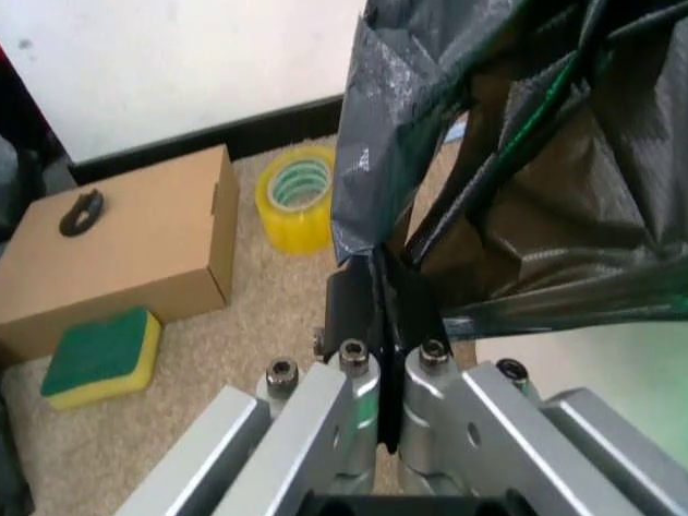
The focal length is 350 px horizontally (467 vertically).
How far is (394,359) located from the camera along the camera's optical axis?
96mm

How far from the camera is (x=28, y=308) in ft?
1.262

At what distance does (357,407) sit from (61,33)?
23.72 inches

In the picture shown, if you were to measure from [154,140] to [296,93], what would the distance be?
0.238 meters

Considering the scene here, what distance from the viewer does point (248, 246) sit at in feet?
1.511

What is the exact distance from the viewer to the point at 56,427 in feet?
1.178

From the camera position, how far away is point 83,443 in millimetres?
345

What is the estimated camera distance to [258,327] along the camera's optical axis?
1.280 feet

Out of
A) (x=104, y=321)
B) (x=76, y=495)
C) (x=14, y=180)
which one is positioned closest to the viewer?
(x=76, y=495)

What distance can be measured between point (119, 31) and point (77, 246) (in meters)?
0.227

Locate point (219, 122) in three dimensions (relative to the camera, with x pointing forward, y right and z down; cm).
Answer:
(56.0, -19.8, -16.0)

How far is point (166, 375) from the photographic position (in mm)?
373

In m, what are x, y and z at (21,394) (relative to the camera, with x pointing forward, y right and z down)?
(0.388, -0.361, 0.114)

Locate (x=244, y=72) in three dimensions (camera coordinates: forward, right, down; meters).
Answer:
(0.520, -0.147, -0.204)

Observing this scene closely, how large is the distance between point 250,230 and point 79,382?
225 mm

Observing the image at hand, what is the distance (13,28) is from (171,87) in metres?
0.196

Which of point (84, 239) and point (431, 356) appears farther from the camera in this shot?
point (84, 239)

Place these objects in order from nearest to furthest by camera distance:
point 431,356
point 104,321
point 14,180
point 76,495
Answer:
point 431,356 → point 76,495 → point 104,321 → point 14,180

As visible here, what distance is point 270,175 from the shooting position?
469mm

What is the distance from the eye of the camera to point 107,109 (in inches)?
20.95

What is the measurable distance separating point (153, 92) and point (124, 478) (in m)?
0.403

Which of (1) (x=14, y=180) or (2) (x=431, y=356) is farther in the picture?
(1) (x=14, y=180)
